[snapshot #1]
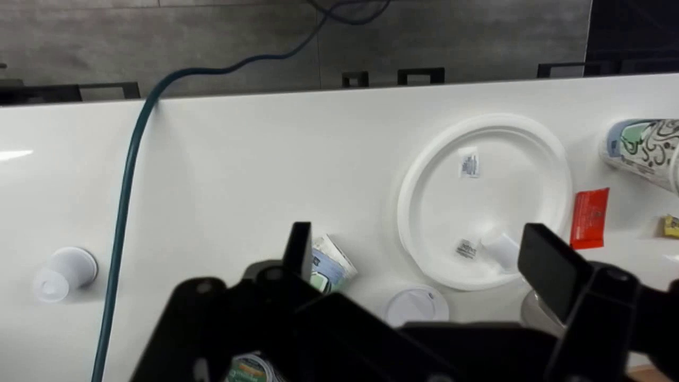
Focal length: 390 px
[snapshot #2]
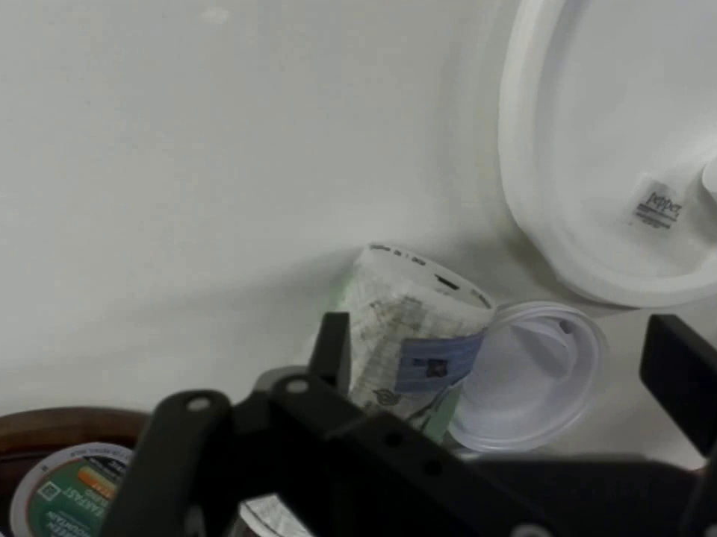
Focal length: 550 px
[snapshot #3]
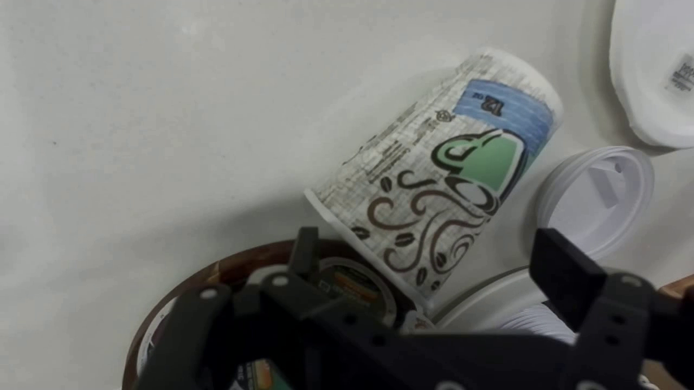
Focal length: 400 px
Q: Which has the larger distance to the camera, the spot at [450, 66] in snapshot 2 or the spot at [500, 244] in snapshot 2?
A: The spot at [500, 244] in snapshot 2 sits farther back.
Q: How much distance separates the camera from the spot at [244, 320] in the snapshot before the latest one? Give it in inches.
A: Its depth is about 9.9in.
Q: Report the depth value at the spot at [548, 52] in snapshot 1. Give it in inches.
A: Approximately 51.2in.
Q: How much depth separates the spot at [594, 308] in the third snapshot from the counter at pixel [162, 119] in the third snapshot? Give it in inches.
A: Roughly 3.7in.
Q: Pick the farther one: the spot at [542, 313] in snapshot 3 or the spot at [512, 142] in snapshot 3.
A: The spot at [542, 313] in snapshot 3, I'd say.
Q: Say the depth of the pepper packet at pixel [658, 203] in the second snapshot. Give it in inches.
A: About 10.4in from the camera.
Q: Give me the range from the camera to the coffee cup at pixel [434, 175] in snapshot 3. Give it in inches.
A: I'd say 6.7in.
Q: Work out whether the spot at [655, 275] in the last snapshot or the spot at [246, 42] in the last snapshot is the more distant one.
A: It would be the spot at [655, 275] in the last snapshot.
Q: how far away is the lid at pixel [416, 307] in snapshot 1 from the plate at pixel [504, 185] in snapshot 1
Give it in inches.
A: Just about 7.6in.
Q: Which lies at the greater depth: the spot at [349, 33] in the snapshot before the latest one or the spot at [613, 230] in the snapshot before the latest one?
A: The spot at [613, 230] in the snapshot before the latest one is deeper.
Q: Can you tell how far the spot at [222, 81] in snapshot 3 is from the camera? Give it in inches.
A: 7.5in.
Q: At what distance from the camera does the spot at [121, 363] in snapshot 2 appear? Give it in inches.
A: I'd say 9.8in.
